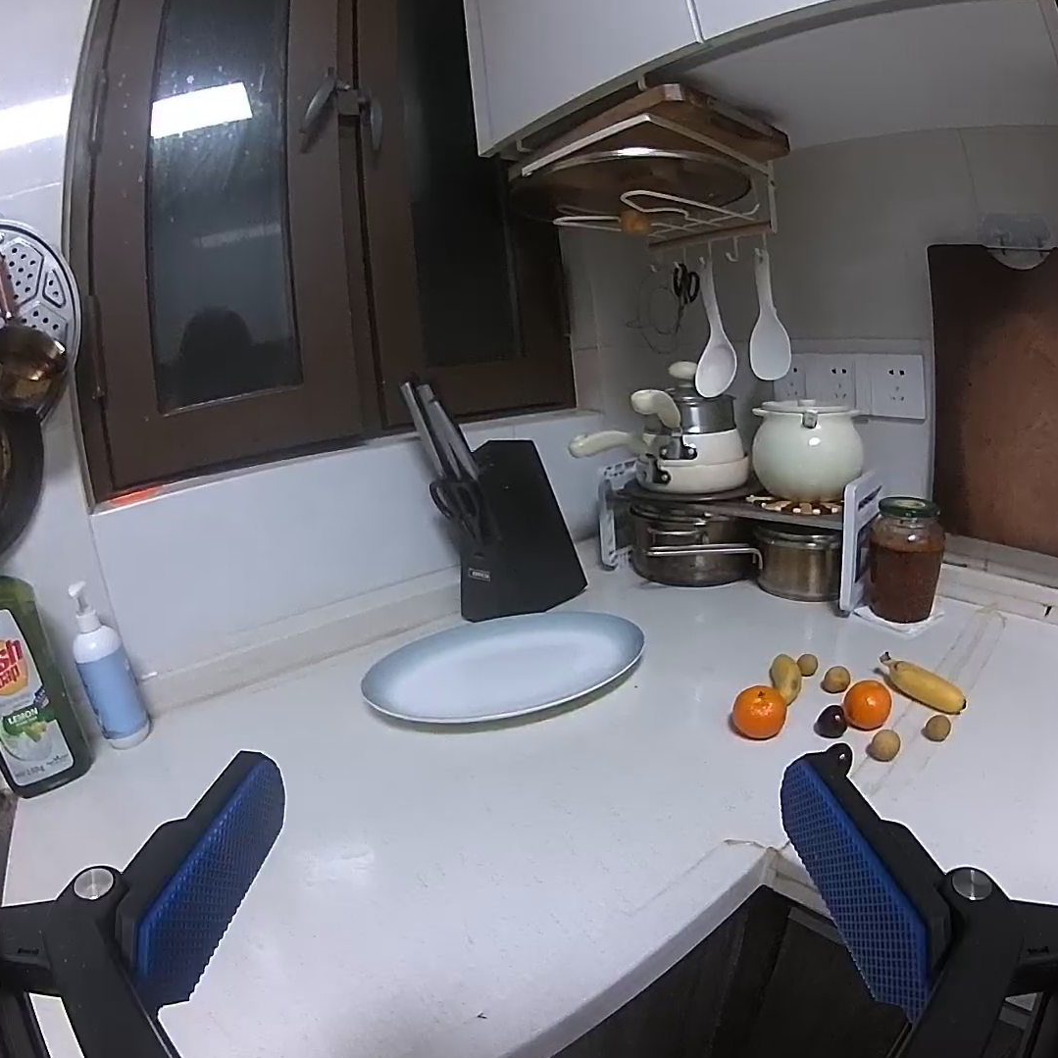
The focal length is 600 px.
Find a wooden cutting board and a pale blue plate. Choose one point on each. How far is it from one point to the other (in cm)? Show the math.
Wooden cutting board: pixel (1021, 341), depth ≈ 51.4 cm
Pale blue plate: pixel (503, 669), depth ≈ 66.0 cm
Difference across the image ≈ 74.6 cm
Depth difference = 66.0 − 51.4 = 14.6 cm
Distance = √(difference across the image² + depth difference²) = √(74.6² + 14.6²) = 76.0 cm
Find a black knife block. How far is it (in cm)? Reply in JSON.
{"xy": [526, 571], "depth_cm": 78.1}
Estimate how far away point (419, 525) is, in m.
0.801
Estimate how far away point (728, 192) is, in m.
0.619
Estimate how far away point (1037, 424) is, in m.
0.528
